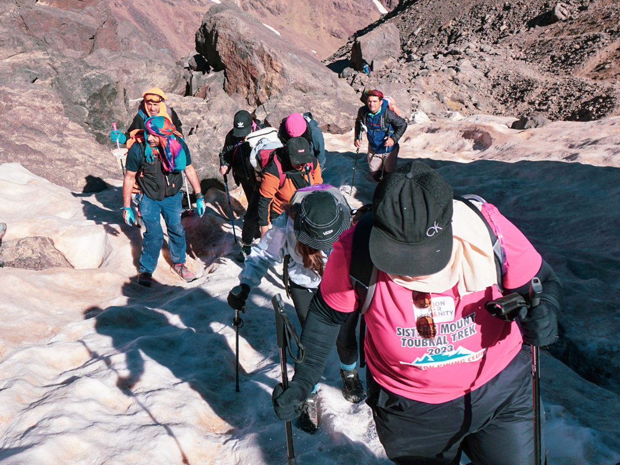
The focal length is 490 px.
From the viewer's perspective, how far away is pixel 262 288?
5792mm

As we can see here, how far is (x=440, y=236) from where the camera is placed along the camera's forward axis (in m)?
1.82

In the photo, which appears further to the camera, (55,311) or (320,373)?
(55,311)

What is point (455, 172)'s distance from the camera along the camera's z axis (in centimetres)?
1032

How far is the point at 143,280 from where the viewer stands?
6.30 meters

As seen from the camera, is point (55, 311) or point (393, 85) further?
point (393, 85)

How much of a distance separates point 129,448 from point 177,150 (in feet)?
11.0

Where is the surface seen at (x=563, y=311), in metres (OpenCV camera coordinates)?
(2.54, 0.79, 4.72)

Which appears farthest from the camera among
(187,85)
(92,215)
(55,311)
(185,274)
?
(187,85)

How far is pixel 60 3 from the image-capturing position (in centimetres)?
2981

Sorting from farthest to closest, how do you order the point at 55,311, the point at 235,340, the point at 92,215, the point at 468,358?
the point at 92,215 > the point at 55,311 > the point at 235,340 > the point at 468,358

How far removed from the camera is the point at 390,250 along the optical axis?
6.03ft

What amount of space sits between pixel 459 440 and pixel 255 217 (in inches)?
188

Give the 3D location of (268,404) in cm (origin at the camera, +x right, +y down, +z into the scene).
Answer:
(-30, 130, 378)

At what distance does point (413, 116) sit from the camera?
47.6 feet

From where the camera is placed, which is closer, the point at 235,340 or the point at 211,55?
the point at 235,340

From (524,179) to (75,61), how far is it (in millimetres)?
11590

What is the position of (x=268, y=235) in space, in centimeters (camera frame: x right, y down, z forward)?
(-29, 2, 354)

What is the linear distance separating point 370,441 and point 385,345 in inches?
60.9

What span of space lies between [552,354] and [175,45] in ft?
229

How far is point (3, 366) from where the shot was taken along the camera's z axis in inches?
152

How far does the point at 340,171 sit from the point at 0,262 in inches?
255

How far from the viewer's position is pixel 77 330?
4.67m
